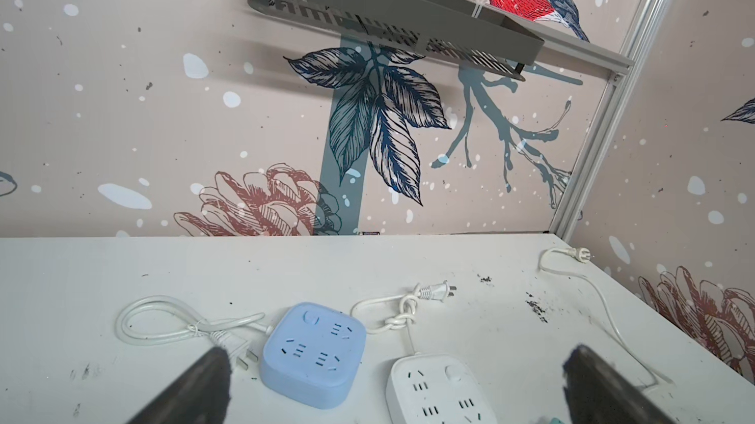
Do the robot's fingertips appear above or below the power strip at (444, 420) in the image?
Above
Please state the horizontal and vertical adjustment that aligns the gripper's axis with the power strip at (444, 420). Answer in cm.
Right by 4.9 cm and down by 26.3 cm
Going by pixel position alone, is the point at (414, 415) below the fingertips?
Yes
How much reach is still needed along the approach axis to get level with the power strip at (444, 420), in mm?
Approx. 130 mm
